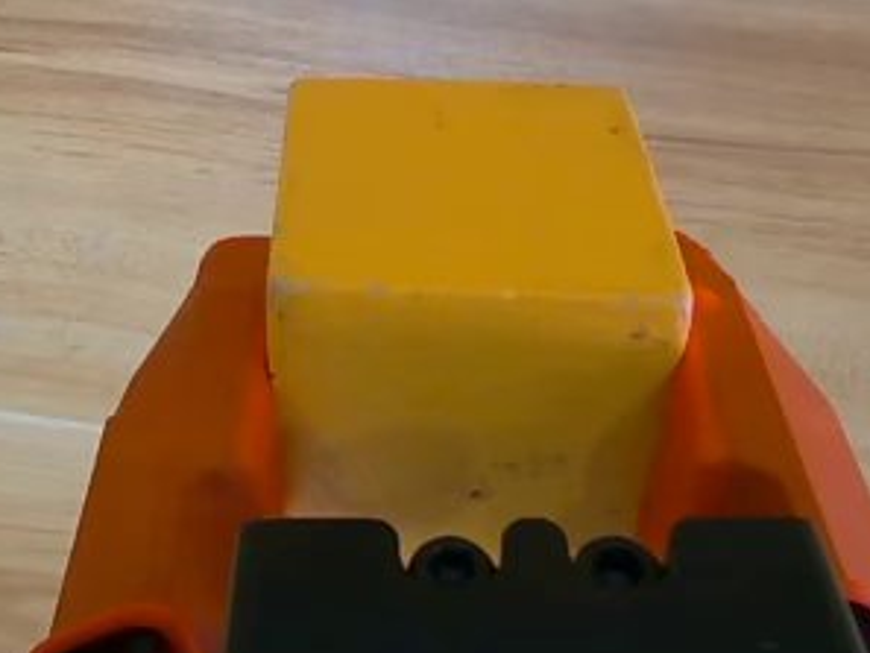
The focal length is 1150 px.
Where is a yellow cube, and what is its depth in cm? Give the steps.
Position in the image: (473, 244)
Opposite edges: (266, 312), (691, 325)
Size in pixels = √((691 - 266)² + (325 - 312)²) = 425 px
True size ≈ 4.4 cm
Distance from the camera = focal length · true size / size in pixels = 1150 · 4.4 / 425 = 11.9 cm
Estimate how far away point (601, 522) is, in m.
0.13
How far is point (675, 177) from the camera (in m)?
0.24
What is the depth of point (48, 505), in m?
0.29
